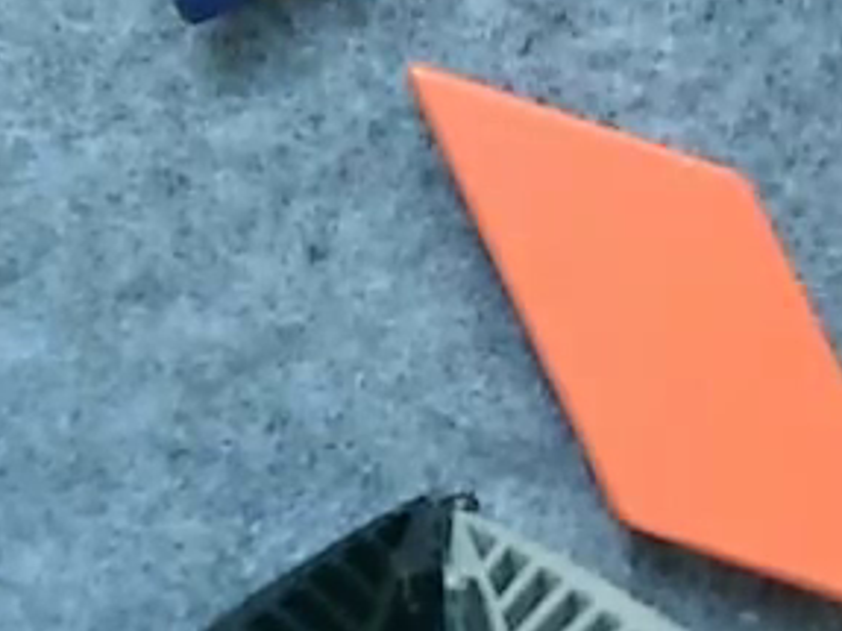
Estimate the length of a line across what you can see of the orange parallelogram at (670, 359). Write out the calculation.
Real span ≈ 2.5 cm
Edges: (565, 412), (804, 293)
Span in the image = sqrt((804 - 565)^2 + (412 - 293)^2) = 267 px
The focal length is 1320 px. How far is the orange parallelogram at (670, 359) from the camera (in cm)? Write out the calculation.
Distance from the camera = focal length * real span / span in the image = 1320 * 2.5 / 267 = 12.4 cm
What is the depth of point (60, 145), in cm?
13.5
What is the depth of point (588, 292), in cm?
12.3
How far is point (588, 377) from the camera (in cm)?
12.3
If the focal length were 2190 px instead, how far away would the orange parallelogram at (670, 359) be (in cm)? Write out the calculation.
Distance from the camera = focal length * real span / span in the image = 2190 * 2.5 / 267 = 20.5 cm
